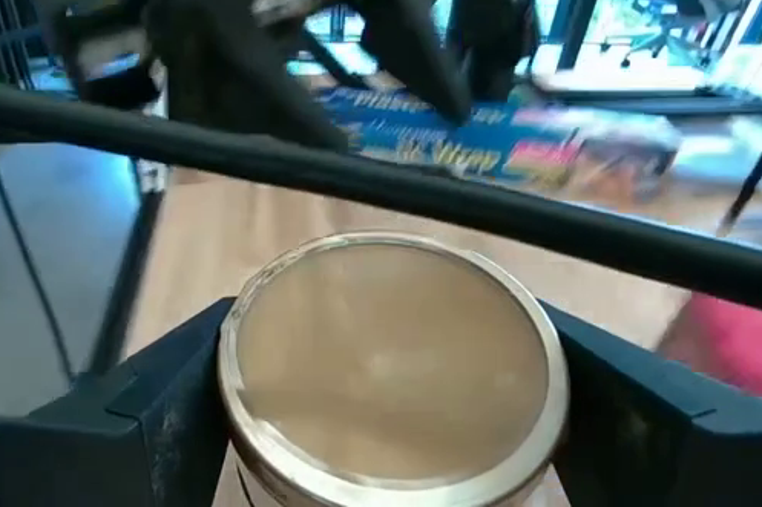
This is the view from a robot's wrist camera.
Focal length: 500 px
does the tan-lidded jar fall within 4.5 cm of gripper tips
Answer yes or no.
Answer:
Yes
